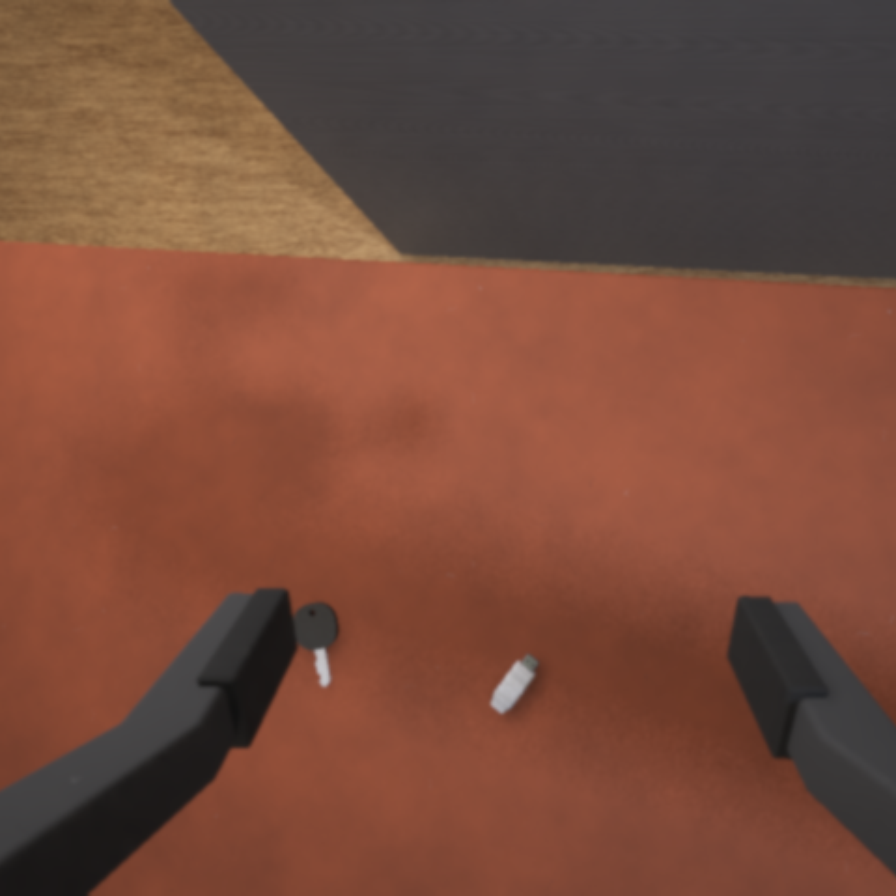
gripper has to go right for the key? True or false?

false

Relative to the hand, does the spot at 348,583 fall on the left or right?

left

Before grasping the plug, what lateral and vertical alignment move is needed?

0 millimeters to the right; 175 millimeters down

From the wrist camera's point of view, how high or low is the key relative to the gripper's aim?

165 millimeters down

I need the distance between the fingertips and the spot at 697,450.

around 242 millimeters

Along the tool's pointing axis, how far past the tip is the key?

around 193 millimeters

